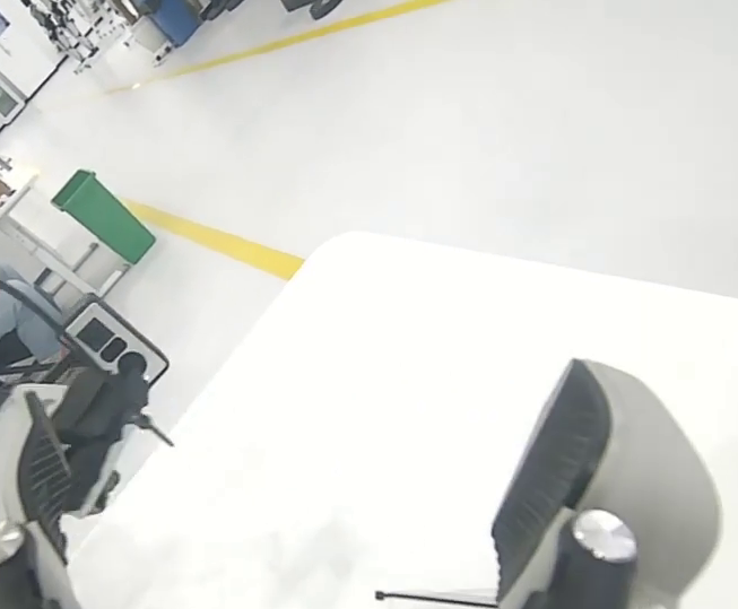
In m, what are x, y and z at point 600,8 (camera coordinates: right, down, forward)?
(0.700, -0.916, 1.860)

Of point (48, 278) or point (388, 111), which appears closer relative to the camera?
point (388, 111)

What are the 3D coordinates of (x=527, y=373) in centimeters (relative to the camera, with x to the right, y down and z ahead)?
(10.4, 5.0, 36.2)

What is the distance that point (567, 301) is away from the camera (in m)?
0.389

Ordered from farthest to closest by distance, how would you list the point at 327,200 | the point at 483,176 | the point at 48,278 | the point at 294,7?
the point at 294,7, the point at 48,278, the point at 327,200, the point at 483,176

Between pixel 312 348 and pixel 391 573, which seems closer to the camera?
pixel 391 573

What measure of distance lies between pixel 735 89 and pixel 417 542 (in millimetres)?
1471

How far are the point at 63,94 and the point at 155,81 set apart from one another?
1.470 metres

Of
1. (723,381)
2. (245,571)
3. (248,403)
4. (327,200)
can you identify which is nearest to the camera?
(723,381)

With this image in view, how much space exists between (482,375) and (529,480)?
290 millimetres

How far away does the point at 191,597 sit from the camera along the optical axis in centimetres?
35.8

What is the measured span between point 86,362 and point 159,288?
215.7cm

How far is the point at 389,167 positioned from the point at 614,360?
166.3 cm

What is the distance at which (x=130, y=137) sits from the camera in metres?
4.135

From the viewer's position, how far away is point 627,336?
1.143ft

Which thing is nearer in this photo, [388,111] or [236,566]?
[236,566]

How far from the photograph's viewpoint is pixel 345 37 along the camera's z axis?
290.9 cm

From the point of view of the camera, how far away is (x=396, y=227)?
1.691m

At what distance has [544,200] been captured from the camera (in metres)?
1.458

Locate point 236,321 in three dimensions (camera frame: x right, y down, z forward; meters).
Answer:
(-0.496, 0.071, 1.796)

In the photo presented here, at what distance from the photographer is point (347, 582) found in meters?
0.315

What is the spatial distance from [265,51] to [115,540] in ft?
12.168

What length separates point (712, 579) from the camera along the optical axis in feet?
0.813
